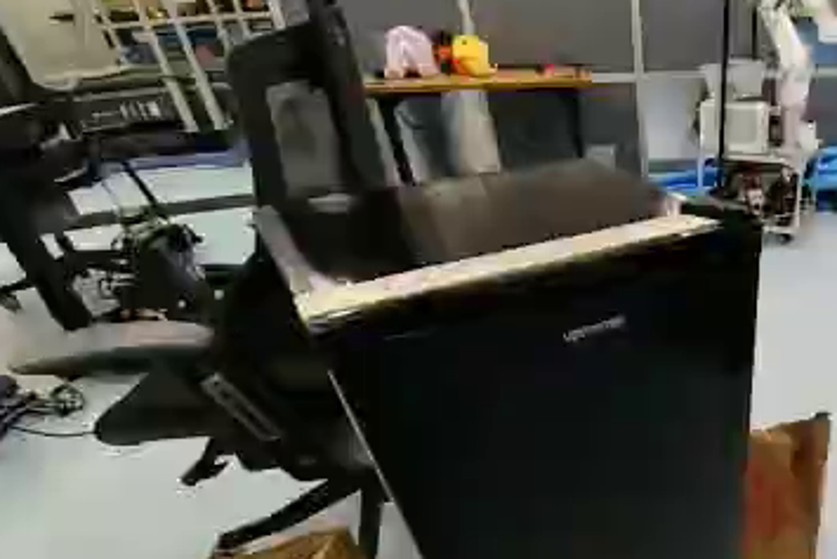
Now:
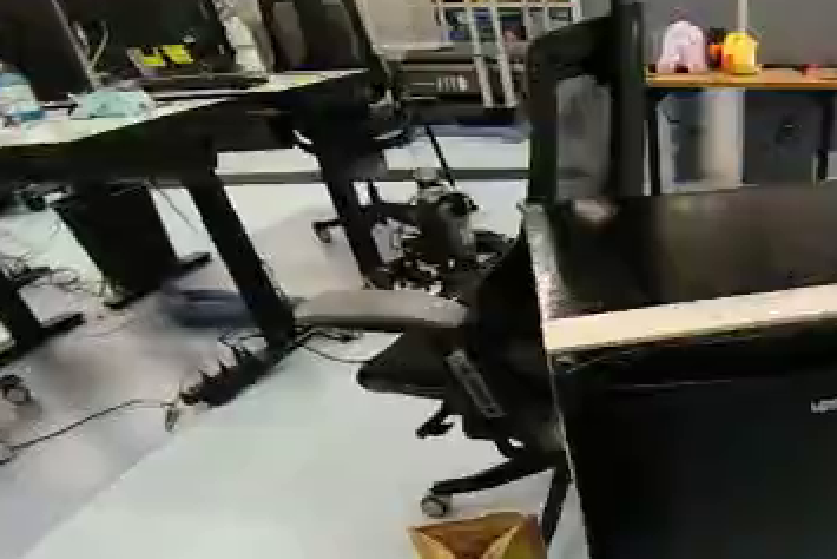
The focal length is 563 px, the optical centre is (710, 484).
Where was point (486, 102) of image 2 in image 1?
[188, 126]
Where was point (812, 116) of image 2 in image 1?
[560, 114]
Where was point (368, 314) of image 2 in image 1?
[93, 352]
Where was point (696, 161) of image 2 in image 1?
[450, 162]
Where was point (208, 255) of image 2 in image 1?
out of view
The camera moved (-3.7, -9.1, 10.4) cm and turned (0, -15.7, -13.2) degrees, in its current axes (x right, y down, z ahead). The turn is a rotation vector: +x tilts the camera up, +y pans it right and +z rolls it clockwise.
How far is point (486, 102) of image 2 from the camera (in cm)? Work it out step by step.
Match in image 1: (188, 126)
Lens distortion: too large to triangulate
Depth: about 524.2 cm
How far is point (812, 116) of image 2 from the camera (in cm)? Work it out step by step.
Match in image 1: (560, 114)
Lens distortion: small
Without the rotation = (560, 114) rotated by (0, 15.7, 13.2) degrees = (803, 113)
Disparity in x = 803 - 812 = -9 px, too small to triangulate
Depth: about 284.9 cm
